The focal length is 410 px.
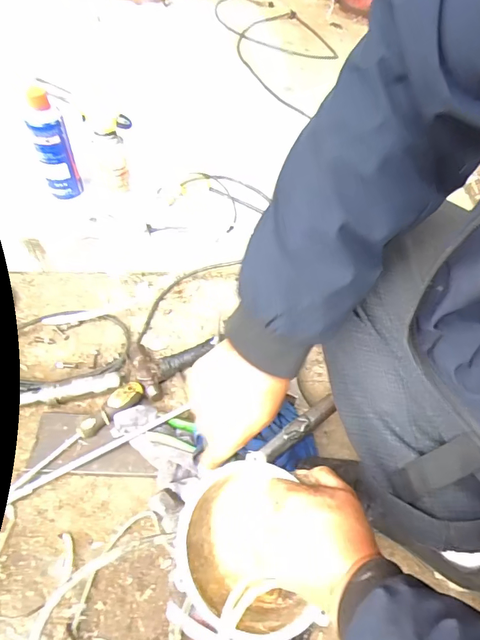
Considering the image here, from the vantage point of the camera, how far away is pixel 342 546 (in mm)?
348

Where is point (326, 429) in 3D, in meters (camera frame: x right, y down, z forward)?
(0.136, 0.172, 0.638)

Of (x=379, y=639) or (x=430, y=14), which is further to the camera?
(x=379, y=639)

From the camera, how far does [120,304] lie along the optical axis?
0.768 meters

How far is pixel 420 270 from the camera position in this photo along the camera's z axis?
37.9 centimetres

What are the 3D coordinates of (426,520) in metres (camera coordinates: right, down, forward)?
(0.202, 0.217, 0.441)

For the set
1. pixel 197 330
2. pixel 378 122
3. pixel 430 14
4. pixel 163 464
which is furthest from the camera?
pixel 197 330

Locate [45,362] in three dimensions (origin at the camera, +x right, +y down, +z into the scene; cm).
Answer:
(-33.0, 7.3, 68.9)

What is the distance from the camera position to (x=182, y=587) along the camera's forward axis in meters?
0.433

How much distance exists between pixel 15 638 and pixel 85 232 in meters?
0.603

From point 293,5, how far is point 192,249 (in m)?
1.533

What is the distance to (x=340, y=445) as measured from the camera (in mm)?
625

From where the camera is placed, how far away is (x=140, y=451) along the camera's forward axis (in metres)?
0.585

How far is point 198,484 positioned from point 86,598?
21.8cm

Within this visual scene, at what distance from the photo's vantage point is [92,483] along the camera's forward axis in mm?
576

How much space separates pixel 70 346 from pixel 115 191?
0.321m

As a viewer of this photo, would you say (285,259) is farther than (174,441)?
No

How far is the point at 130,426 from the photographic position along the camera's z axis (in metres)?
0.605

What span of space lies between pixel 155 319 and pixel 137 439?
243mm

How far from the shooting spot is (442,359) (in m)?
0.270

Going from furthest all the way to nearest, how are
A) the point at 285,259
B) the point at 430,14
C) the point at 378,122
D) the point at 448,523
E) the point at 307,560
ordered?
the point at 448,523
the point at 307,560
the point at 285,259
the point at 378,122
the point at 430,14

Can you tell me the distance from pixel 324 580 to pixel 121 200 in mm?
716

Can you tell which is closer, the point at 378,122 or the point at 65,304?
the point at 378,122
